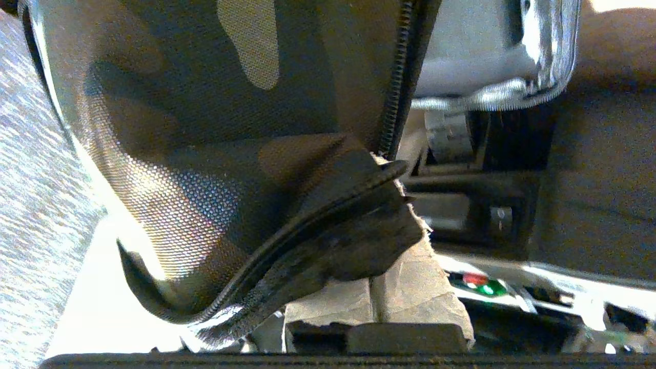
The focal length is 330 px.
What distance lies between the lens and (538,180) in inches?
10.89
